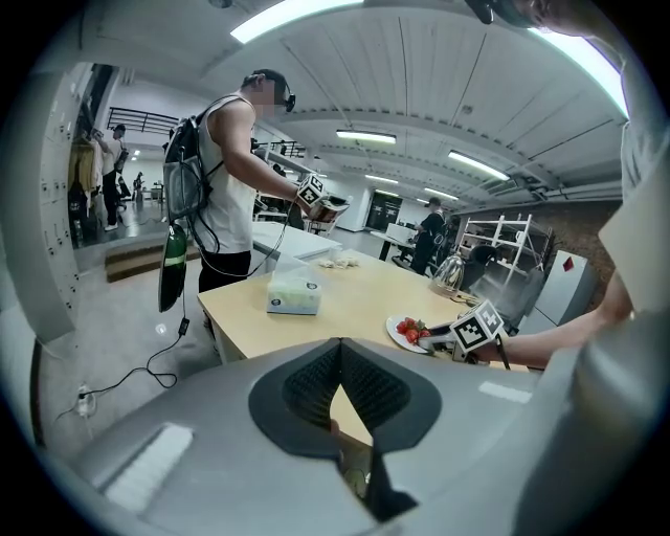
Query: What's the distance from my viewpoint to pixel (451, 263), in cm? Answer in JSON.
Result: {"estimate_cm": 71.4}
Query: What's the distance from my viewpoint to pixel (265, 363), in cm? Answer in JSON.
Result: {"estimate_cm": 7.1}
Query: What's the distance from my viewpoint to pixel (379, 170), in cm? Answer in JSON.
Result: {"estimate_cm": 459.3}
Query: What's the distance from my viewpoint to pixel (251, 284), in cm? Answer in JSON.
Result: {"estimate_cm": 44.8}
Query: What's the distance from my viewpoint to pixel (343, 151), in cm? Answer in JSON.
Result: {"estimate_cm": 402.2}
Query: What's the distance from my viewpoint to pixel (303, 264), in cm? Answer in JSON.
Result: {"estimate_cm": 36.0}
